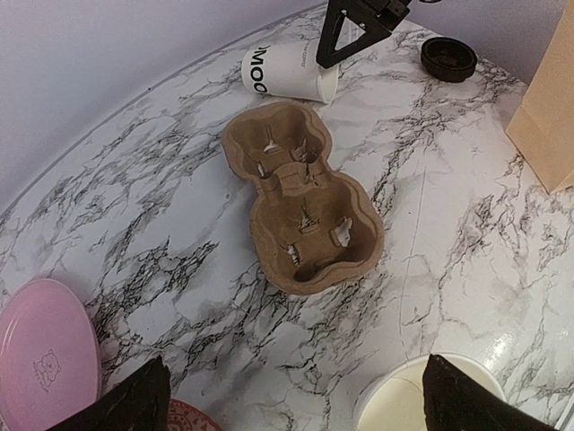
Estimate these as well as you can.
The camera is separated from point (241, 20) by 0.496 metres.
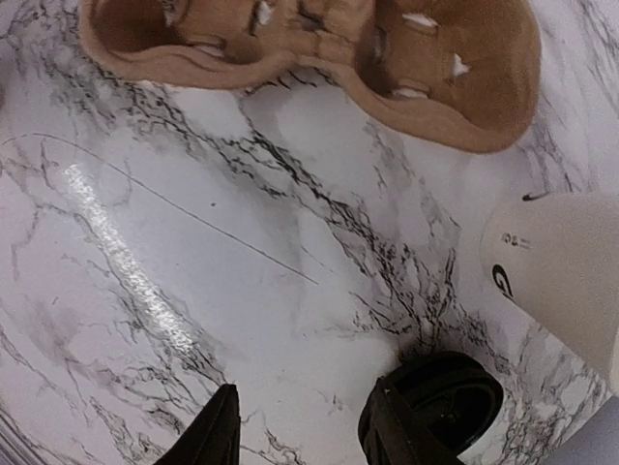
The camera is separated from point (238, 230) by 0.166 metres.
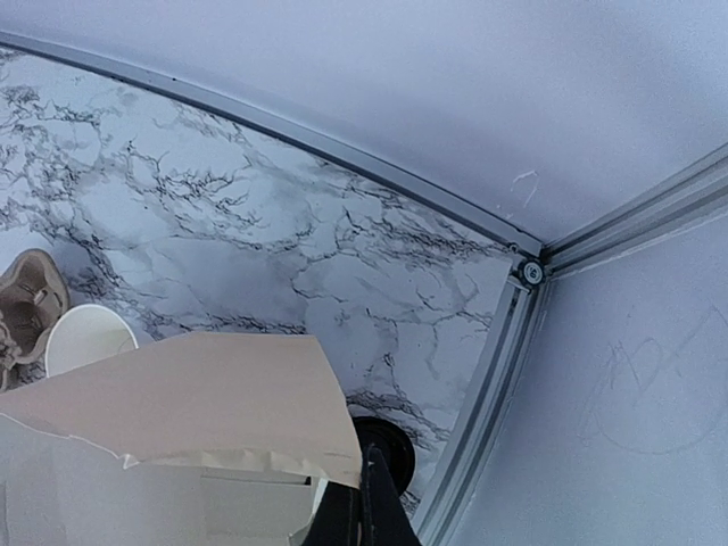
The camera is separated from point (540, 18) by 0.200 metres.
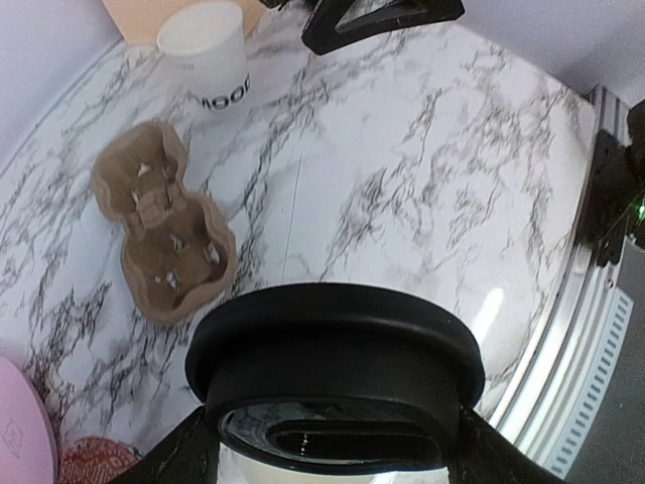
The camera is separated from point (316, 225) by 0.317 metres.
